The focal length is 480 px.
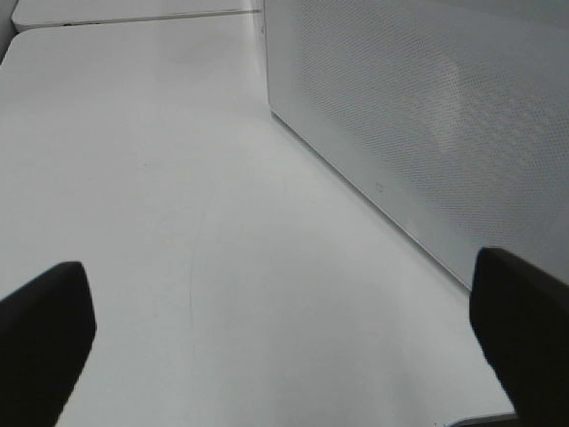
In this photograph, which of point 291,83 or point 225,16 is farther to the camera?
point 225,16

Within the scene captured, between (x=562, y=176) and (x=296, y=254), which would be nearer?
(x=562, y=176)

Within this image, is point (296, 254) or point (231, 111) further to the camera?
point (231, 111)

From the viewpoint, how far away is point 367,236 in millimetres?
444

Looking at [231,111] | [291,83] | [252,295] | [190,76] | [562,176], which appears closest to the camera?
[562,176]

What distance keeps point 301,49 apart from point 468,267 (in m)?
0.238

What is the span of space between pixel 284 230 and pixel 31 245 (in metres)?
0.236

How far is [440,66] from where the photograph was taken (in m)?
0.307

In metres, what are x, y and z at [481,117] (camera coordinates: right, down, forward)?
(0.123, -0.060, 0.299)

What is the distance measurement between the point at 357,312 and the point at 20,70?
1.782ft

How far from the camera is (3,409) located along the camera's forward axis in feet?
0.290

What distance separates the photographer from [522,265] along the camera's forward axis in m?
0.108

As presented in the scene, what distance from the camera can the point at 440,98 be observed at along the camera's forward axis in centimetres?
32.1

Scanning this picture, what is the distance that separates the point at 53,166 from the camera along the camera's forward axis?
1.695ft

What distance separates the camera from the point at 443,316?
0.393 metres

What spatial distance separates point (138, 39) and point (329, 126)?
363mm

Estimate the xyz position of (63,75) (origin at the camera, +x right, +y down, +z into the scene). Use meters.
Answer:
(-0.287, -0.180, 0.622)

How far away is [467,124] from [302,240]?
0.187 meters

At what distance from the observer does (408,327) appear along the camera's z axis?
38.8 centimetres

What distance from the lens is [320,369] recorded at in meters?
0.370

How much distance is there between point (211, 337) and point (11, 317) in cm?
30.7

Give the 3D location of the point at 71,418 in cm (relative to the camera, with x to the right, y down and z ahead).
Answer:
(-15.3, 14.7, 35.5)

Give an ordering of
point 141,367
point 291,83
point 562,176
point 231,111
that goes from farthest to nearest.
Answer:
point 231,111 → point 291,83 → point 141,367 → point 562,176
